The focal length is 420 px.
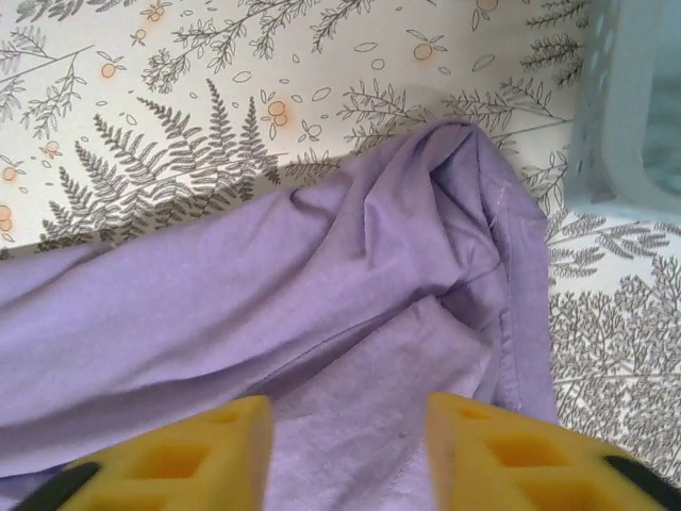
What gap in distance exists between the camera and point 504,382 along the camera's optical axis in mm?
195

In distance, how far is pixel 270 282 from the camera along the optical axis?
8.13 inches

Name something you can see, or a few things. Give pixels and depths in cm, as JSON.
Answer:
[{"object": "fabric", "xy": [351, 426], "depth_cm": 18.4}]

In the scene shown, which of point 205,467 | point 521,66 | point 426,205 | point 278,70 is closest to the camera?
point 205,467

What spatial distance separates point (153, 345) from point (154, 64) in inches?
6.12

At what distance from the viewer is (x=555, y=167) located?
19.1 centimetres

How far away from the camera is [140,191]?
231 mm

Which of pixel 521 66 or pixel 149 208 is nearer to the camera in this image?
pixel 521 66

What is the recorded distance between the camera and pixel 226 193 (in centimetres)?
22.2

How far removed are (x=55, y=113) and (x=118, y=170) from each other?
0.056 meters

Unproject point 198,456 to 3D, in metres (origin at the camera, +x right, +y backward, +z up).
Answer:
(-0.025, -0.071, -0.035)

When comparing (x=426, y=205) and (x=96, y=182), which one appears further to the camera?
(x=96, y=182)

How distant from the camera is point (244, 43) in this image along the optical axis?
0.220m

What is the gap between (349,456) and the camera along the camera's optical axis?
185 mm

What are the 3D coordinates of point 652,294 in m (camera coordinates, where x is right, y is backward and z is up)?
(0.138, -0.183, -0.017)

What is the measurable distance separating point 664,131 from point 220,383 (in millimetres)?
240

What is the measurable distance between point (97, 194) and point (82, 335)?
8.0 cm

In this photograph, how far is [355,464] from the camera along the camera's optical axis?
185 mm
